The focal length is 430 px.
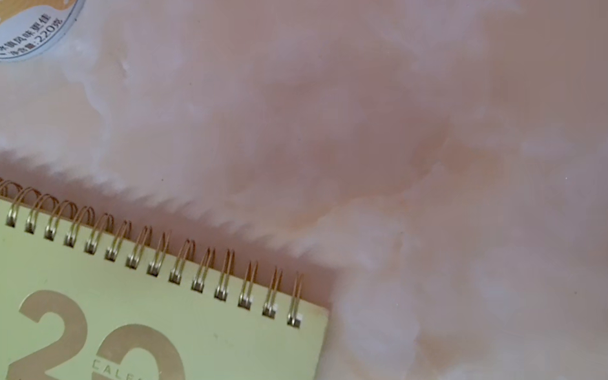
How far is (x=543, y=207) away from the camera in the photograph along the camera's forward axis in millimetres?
149

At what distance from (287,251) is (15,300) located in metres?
0.11

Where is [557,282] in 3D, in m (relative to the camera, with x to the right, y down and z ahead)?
(0.076, 0.027, 0.148)

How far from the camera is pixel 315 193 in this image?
0.15 m

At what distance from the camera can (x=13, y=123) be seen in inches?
6.58

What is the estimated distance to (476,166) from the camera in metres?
0.15

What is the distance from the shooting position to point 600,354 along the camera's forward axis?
0.15 metres

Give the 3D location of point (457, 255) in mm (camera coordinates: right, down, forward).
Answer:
(48, 20, 150)

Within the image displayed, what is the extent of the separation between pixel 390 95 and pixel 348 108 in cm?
1.4

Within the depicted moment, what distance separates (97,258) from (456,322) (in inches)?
5.00

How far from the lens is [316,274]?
0.15 metres

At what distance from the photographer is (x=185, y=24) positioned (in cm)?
15.9

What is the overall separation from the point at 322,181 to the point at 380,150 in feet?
0.07

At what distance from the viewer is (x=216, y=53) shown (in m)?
0.16

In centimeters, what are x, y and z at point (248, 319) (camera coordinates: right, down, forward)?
(-2.0, 4.2, 15.1)

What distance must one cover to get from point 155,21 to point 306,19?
0.06 meters

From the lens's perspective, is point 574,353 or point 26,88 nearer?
point 574,353

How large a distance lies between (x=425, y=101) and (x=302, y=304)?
0.07 metres

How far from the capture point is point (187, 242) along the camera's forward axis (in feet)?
0.51
